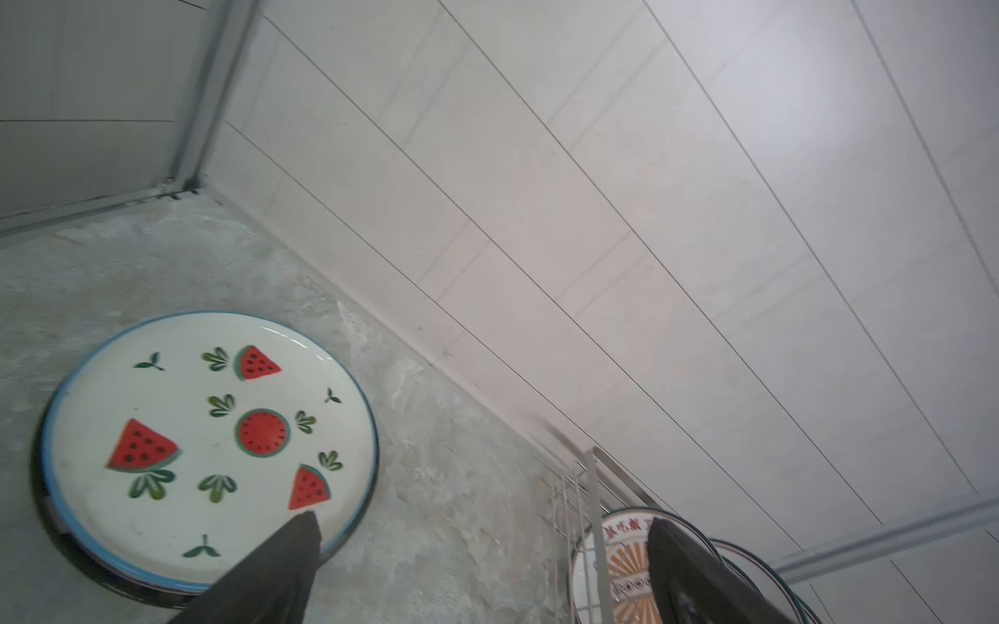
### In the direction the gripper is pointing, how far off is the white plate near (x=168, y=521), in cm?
8.2 cm

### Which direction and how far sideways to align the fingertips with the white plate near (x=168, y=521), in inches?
left 7.4 in

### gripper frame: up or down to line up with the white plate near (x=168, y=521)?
down

